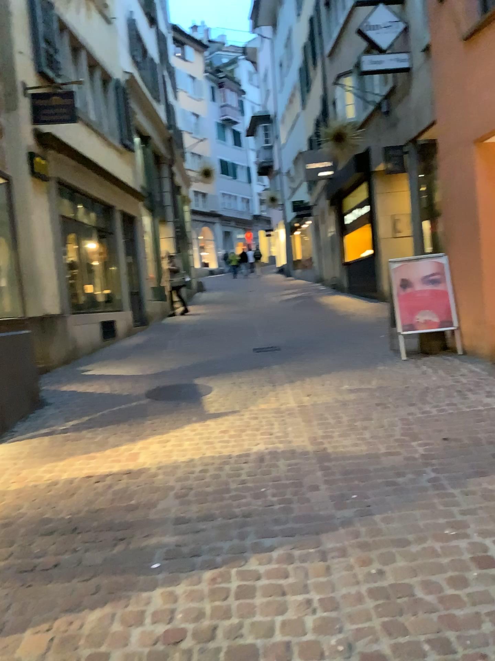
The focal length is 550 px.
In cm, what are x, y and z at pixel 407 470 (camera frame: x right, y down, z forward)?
(95, 87, 324)

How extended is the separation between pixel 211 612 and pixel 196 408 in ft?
9.50

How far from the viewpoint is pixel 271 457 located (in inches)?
143

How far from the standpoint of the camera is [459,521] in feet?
8.52

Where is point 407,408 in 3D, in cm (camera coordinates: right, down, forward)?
(130, 68, 440)

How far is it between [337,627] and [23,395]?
12.2ft

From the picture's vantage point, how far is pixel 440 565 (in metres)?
2.26

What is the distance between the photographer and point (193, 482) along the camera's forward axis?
10.8 ft

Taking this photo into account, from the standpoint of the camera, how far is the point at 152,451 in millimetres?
3883

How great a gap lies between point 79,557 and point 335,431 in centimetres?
210

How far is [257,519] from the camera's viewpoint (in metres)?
2.80

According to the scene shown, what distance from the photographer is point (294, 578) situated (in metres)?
2.26

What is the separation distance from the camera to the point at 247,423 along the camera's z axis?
4414 millimetres

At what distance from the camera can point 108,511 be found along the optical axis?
9.86 feet

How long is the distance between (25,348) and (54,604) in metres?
3.07

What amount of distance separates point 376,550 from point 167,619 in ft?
3.13

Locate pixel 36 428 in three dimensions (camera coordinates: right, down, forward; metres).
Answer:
(-1.73, 0.87, 4.51)
